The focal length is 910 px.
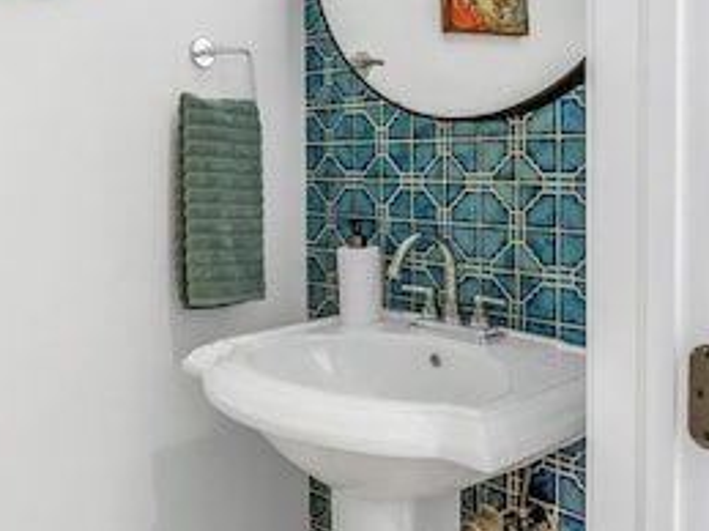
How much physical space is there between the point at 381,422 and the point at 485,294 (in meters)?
0.57

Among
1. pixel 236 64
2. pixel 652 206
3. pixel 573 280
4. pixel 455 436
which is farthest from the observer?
pixel 236 64

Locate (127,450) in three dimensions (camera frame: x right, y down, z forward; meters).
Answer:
(-0.41, 0.33, 1.60)

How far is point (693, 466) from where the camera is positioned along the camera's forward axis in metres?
0.82

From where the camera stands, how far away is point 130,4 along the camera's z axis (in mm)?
1561

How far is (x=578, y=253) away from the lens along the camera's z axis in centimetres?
147

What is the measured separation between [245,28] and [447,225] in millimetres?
549

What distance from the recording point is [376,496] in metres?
1.30

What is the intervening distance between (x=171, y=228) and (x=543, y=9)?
732mm

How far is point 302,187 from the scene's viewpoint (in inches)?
75.3

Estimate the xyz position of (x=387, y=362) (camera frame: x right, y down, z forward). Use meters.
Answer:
(0.05, 0.17, 1.56)

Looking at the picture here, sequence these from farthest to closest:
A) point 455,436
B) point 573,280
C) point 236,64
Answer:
point 236,64 > point 573,280 > point 455,436

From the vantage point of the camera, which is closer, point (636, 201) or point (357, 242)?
point (636, 201)

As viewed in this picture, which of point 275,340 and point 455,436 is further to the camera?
point 275,340

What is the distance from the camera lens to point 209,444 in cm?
174

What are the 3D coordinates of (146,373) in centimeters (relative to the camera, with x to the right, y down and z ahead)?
(-38, 20, 163)

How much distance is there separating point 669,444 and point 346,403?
417 mm

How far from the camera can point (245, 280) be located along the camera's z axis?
1.67 metres

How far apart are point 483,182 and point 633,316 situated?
0.77 meters

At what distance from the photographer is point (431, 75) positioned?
5.37 ft

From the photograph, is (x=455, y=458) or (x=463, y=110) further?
(x=463, y=110)

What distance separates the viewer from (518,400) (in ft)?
3.74

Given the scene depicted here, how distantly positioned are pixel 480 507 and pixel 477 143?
2.07 feet
